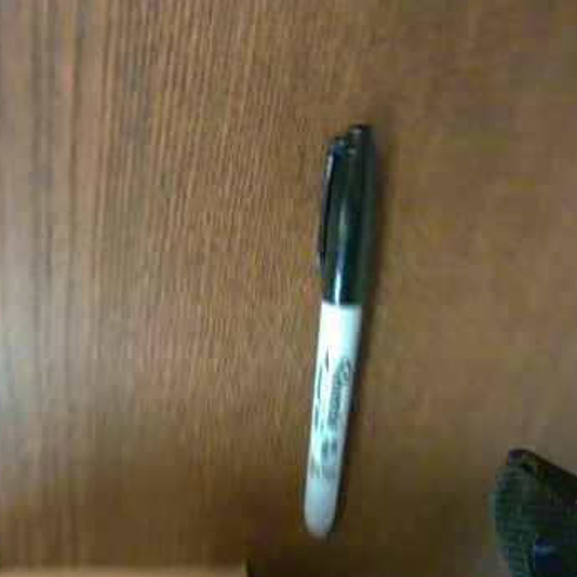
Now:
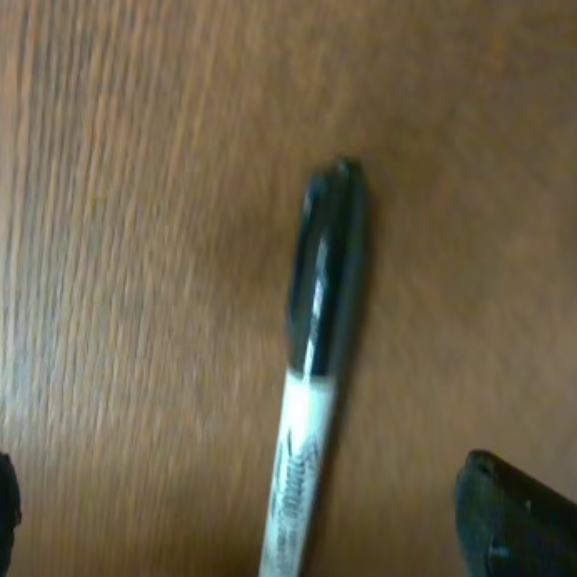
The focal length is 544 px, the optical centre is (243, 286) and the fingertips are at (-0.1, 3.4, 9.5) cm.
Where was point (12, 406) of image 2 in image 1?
[98, 348]
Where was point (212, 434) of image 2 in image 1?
[261, 363]
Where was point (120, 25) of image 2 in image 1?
[181, 33]
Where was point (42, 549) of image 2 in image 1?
[123, 472]
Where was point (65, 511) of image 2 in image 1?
[142, 436]
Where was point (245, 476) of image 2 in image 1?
[290, 396]
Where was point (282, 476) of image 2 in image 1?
[322, 391]
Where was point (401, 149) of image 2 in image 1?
[399, 116]
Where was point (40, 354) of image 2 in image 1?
[121, 301]
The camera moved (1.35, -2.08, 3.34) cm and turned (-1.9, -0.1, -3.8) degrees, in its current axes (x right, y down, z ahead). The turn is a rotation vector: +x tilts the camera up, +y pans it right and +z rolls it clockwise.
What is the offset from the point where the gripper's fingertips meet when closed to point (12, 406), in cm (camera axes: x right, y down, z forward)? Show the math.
In image 1: (98, 348)
Lens distortion: small
Corrected for the turn = (98, 348) rotated by (1.9, 0.1, 3.8) degrees = (96, 320)
Shift in y = 320 - 406 = -86 px
Pixels from centre = 320 - 286 = 34 px
Depth = (focal length * move down - pixels from centre * move ahead) / shift = (544 * (-2.08) - 34 * 3.34) / (-86) = (-1131.52 - 113.56) / (-86) = -1245.08 / (-86) = 14.5 cm
Right of the camera = (x - centre x) * depth / focal length = (12 - 243) * 14.5 / 544 = -6.2 cm
Down from the camera = (y - centre y) * depth / focal length = (406 - 286) * 14.5 / 544 = 3.2 cm
Offset = (right, down, depth) - fingertips = (-6.2, 3.2, 14.5) - (-0.1, 3.4, 9.5) = (-6.1, -0.2, 5.0) cm
Between the fingers? no
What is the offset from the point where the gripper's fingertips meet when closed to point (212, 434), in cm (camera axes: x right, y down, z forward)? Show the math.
In image 1: (261, 363)
Lens distortion: small
Corrected for the turn = (261, 363) rotated by (1.9, 0.1, 3.8) degrees = (257, 346)
Shift in y = 346 - 434 = -88 px
Pixels from centre = 346 - 286 = 60 px
Depth = (focal length * move down - pixels from centre * move ahead) / shift = (544 * (-2.08) - 60 * 3.34) / (-88) = (-1131.52 - 200.4) / (-88) = -1331.92 / (-88) = 15.1 cm
Right of the camera = (x - centre x) * depth / focal length = (212 - 243) * 15.1 / 544 = -0.9 cm
Down from the camera = (y - centre y) * depth / focal length = (434 - 286) * 15.1 / 544 = 4.1 cm
Offset = (right, down, depth) - fingertips = (-0.9, 4.1, 15.1) - (-0.1, 3.4, 9.5) = (-0.8, 0.7, 5.6) cm
Between the fingers? no
